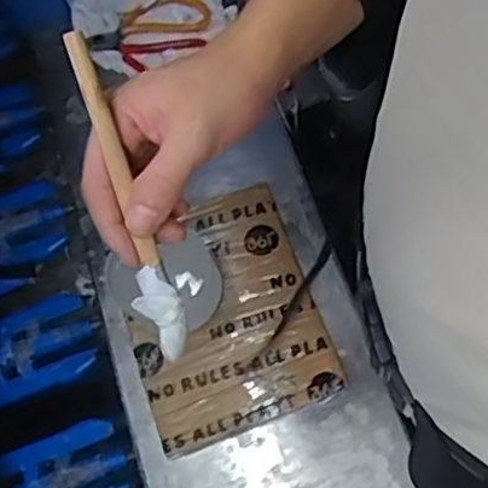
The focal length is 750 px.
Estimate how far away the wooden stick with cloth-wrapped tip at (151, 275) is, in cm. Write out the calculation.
Edge pixels: (63, 34), (180, 355)
Real span ≈ 18.2 cm
Span in the image = √((180 − 63)² + (355 − 34)²) = 342 px
Depth = focal length × real span ÷ span in the image = 750 × 18.2 ÷ 342 = 39.9 cm
